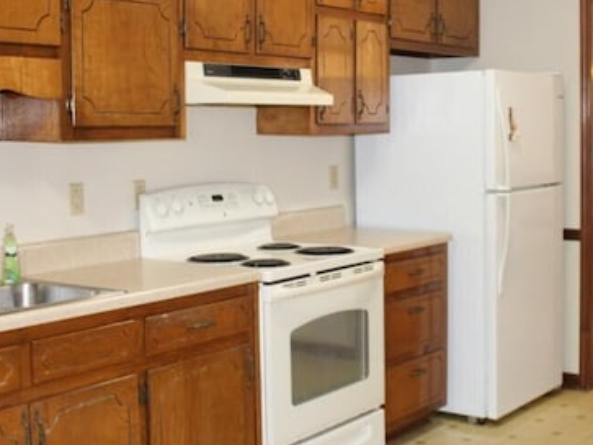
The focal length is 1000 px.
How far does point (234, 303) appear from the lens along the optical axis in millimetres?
3330

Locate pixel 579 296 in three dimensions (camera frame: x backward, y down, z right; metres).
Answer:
(-5.08, 0.38, 1.45)

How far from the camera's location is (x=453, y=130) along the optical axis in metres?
4.45

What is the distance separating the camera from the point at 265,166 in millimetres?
4397

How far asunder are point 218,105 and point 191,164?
34cm

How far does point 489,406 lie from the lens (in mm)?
4483

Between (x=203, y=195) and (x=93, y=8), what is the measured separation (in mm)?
1030

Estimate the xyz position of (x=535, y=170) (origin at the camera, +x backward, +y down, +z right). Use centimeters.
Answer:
(-465, -24, 112)

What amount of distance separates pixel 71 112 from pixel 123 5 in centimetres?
41

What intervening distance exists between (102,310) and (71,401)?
27 cm

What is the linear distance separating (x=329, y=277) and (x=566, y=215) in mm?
1894

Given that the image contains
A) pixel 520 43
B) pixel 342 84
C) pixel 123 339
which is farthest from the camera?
pixel 520 43

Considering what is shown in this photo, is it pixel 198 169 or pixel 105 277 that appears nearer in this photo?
pixel 105 277

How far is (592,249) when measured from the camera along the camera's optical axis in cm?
507

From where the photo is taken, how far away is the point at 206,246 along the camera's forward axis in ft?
13.1

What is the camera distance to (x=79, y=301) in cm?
282

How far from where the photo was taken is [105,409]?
2.92 metres

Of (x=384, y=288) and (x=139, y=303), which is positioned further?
(x=384, y=288)

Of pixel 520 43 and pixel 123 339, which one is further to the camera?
pixel 520 43

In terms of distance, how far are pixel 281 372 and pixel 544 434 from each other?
1513mm

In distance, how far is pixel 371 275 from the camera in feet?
12.9

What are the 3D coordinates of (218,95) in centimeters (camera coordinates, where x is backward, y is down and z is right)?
(-356, -45, -28)

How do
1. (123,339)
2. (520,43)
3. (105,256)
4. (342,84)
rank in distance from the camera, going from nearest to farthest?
1. (123,339)
2. (105,256)
3. (342,84)
4. (520,43)
